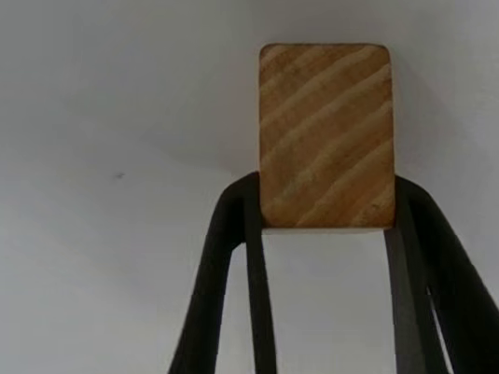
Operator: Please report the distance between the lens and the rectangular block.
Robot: about 106 mm
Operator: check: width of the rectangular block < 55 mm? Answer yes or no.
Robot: yes
